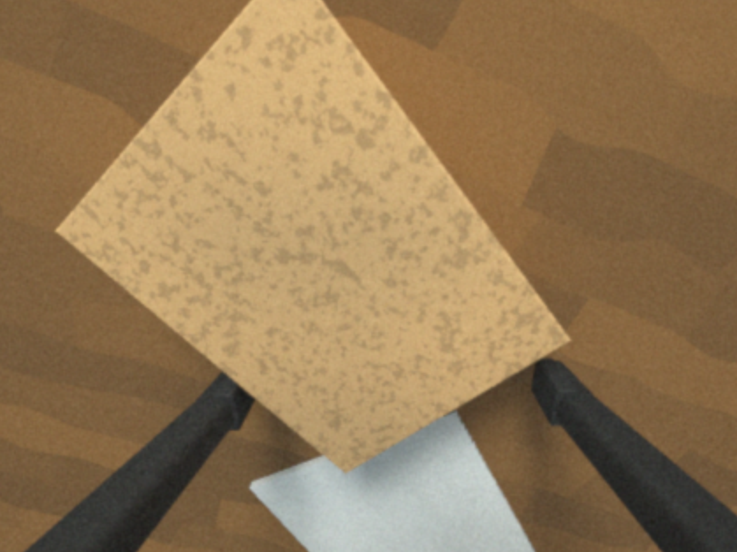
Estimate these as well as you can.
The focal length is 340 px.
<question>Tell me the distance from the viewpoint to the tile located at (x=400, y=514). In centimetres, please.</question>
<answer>16.2</answer>
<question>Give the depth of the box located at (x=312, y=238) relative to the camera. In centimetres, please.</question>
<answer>8.9</answer>
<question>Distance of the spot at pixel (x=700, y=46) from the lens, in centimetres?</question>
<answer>8.7</answer>
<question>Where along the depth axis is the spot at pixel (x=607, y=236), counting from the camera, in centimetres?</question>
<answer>10.8</answer>
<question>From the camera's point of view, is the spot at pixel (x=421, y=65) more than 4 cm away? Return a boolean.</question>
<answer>True</answer>
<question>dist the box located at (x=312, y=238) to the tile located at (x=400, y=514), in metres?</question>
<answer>0.146</answer>
